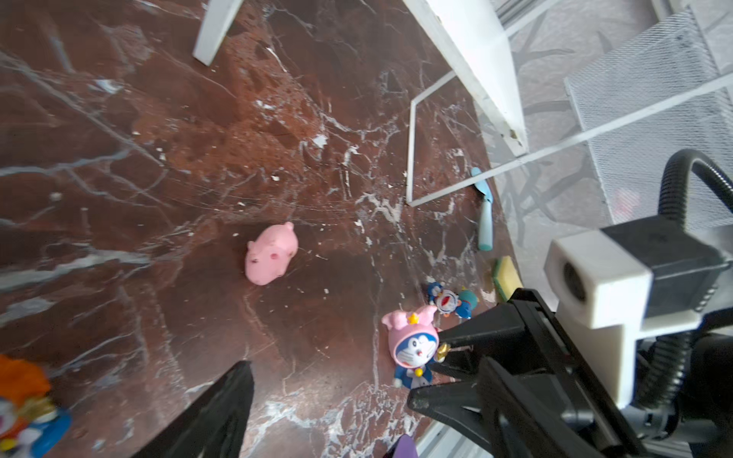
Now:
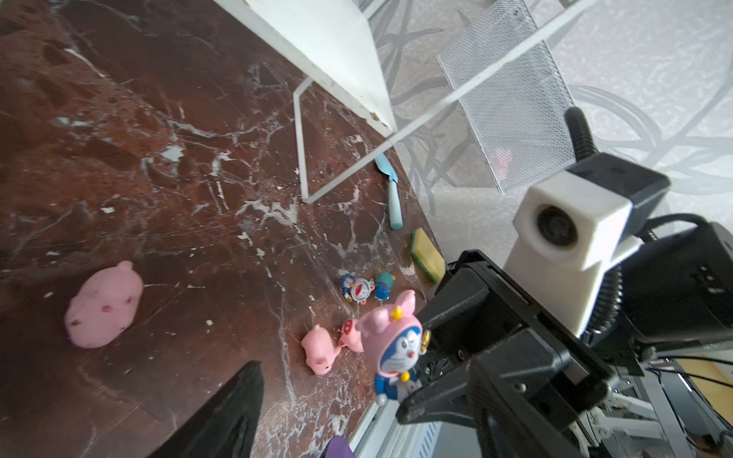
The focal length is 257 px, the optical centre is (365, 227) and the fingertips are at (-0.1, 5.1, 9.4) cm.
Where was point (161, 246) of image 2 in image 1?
[303, 216]
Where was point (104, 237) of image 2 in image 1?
[270, 199]
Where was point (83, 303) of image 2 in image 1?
[262, 247]
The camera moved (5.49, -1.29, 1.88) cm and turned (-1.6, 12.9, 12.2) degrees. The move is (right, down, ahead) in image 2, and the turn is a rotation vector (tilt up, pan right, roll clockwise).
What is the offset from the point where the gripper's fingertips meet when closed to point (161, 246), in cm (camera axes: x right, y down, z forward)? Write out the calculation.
In image 1: (303, 216)
Lens distortion: small
Without the rotation = (303, 216) rotated by (1.6, -12.9, -12.2) degrees = (236, 229)
Disparity in x = 236 - 161 = 75 px
Pixels from centre = 236 - 365 = -129 px
Depth = (focal length * move right - pixels from centre * move ahead) / disparity = (257 * 5.49 - (-129) * 1.88) / 75 = (1410.93 - (-242.52)) / 75 = 1653.45 / 75 = 22.0 cm
Right of the camera = (x - centre x) * depth / focal length = (161 - 365) * 22.0 / 257 = -17.5 cm
Down from the camera = (y - centre y) * depth / focal length = (246 - 227) * 22.0 / 257 = 1.6 cm
Offset = (right, down, depth) - fingertips = (-17.5, 1.6, 22.0) - (-0.1, 5.1, 9.4) = (-17.4, -3.5, 12.6) cm
Between the fingers? no
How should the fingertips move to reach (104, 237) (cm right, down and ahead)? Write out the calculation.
In image 1: (270, 199)
Lens distortion: small
Without the rotation = (270, 199) rotated by (1.6, -12.9, -12.2) degrees = (192, 218)
Disparity in x = 192 - 104 = 88 px
Pixels from centre = 192 - 365 = -173 px
Depth = (focal length * move right - pixels from centre * move ahead) / disparity = (257 * 5.49 - (-173) * 1.88) / 88 = (1410.93 - (-325.24)) / 88 = 1736.17 / 88 = 19.7 cm
Right of the camera = (x - centre x) * depth / focal length = (104 - 365) * 19.7 / 257 = -20.0 cm
Down from the camera = (y - centre y) * depth / focal length = (237 - 227) * 19.7 / 257 = 0.8 cm
Offset = (right, down, depth) - fingertips = (-20.0, 0.8, 19.7) - (-0.1, 5.1, 9.4) = (-19.9, -4.3, 10.3) cm
Between the fingers? no
